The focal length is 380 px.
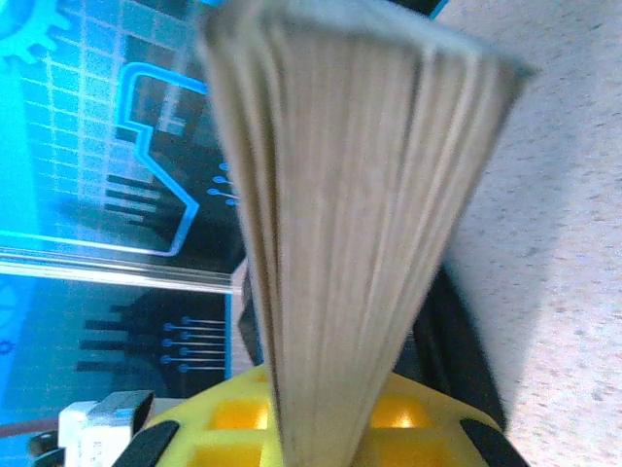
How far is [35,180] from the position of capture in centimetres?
62.2

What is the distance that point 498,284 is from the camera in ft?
0.955

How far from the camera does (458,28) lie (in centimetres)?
37.4

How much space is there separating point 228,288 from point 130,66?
61.0 centimetres

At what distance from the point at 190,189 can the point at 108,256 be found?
32.4cm

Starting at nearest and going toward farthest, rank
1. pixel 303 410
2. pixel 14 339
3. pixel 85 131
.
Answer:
pixel 303 410 → pixel 85 131 → pixel 14 339

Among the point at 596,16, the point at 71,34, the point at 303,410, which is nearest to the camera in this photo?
the point at 303,410

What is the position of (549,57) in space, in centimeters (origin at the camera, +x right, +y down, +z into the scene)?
(17.8, -13.5, 28.3)

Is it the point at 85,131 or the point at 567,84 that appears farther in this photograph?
the point at 85,131

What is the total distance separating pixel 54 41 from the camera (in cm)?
43.0

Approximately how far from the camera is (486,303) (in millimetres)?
297

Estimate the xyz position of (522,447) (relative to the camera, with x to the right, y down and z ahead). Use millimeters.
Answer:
(142, 142, 254)

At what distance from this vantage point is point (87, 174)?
24.45 inches

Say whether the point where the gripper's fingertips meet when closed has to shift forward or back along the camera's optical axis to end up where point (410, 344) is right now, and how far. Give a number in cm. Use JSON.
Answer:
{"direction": "forward", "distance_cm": 17.8}

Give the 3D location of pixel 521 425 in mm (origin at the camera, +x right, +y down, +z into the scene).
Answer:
(143, 129, 257)

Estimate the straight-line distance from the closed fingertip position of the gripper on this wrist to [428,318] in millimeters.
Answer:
198

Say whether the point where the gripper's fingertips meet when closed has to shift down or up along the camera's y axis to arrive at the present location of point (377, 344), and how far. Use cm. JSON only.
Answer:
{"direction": "up", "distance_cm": 2.0}

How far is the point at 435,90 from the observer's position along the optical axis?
4.6 centimetres

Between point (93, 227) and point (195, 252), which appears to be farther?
point (195, 252)

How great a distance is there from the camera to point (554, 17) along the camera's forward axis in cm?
28.4

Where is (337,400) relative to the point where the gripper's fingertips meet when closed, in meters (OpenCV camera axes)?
(0.002, -0.011, -0.039)

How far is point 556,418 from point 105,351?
83.0 cm

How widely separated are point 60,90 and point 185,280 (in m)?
0.533

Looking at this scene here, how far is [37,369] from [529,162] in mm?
892

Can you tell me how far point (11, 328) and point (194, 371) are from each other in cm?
37.2

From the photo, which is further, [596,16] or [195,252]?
[195,252]

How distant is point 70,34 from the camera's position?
1.396ft
